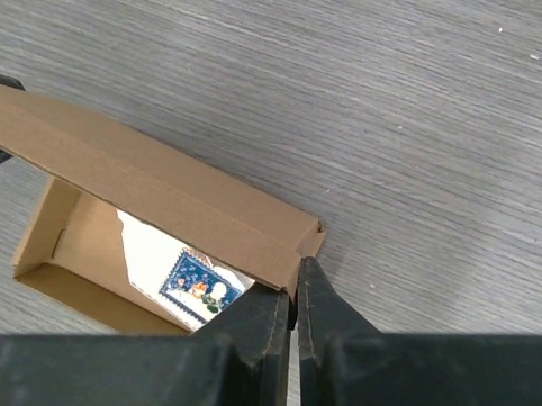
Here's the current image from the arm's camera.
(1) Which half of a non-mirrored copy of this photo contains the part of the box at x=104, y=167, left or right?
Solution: Left
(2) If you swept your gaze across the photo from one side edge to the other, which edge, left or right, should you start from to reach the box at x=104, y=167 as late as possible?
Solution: Right
